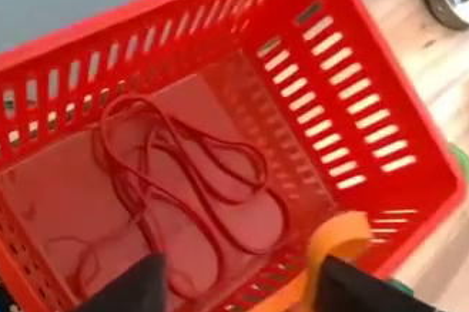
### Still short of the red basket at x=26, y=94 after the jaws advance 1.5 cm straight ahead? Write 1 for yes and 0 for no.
1

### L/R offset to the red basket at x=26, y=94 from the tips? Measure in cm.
5.9 cm to the left

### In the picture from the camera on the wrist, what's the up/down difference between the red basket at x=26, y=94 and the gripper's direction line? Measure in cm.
3.9 cm up

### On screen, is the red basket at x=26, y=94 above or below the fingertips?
above

